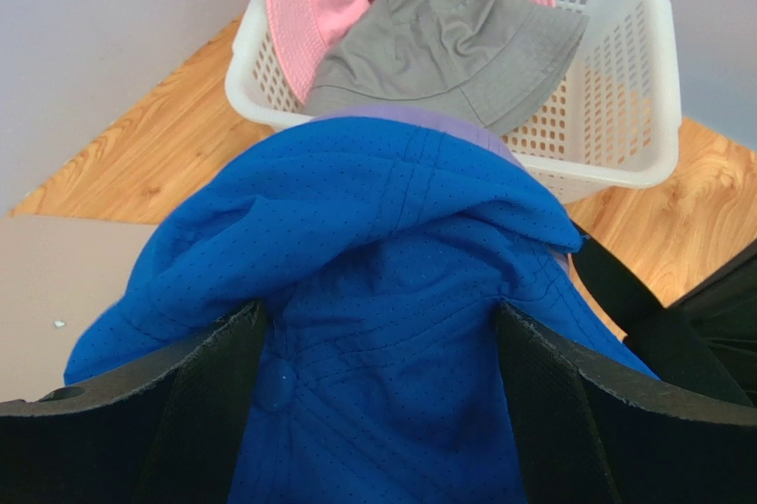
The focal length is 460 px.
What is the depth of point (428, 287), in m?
0.138
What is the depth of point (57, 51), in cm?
37.0
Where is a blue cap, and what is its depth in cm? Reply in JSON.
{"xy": [373, 225], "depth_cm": 12.3}
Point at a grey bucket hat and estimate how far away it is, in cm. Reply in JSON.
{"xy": [457, 57], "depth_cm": 44.4}
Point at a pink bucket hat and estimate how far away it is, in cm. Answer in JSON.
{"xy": [310, 22], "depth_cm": 42.0}
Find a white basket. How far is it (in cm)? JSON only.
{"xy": [595, 143], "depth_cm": 42.9}
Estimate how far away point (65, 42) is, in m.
0.371
